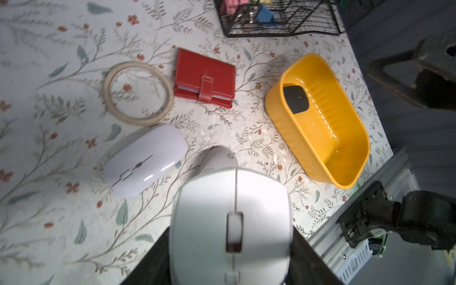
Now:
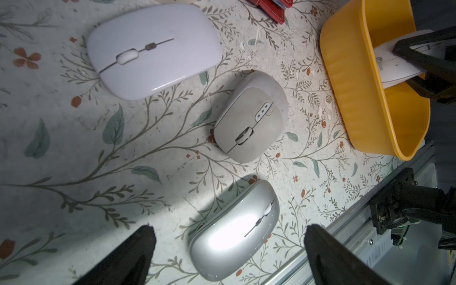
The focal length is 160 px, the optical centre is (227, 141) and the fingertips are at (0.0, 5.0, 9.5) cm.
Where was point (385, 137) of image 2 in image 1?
[325, 174]
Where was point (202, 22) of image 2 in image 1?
[170, 134]
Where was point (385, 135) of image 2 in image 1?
[324, 173]
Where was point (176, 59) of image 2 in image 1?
[155, 166]
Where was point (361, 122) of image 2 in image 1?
[308, 162]
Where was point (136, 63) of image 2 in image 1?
[131, 176]
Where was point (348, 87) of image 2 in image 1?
[291, 139]
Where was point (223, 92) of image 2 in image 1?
[192, 168]
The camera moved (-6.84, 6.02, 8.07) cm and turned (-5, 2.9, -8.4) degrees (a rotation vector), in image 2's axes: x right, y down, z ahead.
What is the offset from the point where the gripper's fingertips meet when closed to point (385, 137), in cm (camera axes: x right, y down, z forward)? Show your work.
Same point in image 1: (325, 174)
Lens distortion: small
Without the rotation = (325, 174) rotated by (5, -2.9, 8.4) degrees = (308, 172)
Disparity in x = 308 - 385 = -77 px
Pixels from centre = 308 - 227 = 81 px
Depth = (focal length * move right - pixels from centre * move ahead) / disparity = (160 * (-6.84) - 81 * 8.07) / (-77) = (-1094.4 - 653.67) / (-77) = -1748.07 / (-77) = 22.7 cm
Right of the camera = (x - centre x) * depth / focal length = (385 - 227) * 22.7 / 160 = 22.4 cm
Down from the camera = (y - centre y) * depth / focal length = (137 - 141) * 22.7 / 160 = -0.6 cm
From the fingertips = (right, down, depth) - fingertips = (22.4, -0.6, 22.7) - (0.0, 5.0, 9.5) = (22.4, -5.6, 13.2) cm
Would the fingertips close on that exact spot? no
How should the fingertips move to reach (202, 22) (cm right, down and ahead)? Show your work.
Same point in image 1: (170, 134)
Lens distortion: small, but non-square pixels can throw off triangulation
Depth by eye: about 14.9 cm
Right of the camera: about -2.4 cm
Down from the camera: about -10.4 cm
From the fingertips = (right, down, depth) - fingertips = (-2.4, -10.4, 14.9) - (0.0, 5.0, 9.5) = (-2.4, -15.4, 5.4) cm
Would the fingertips close on that exact spot? no
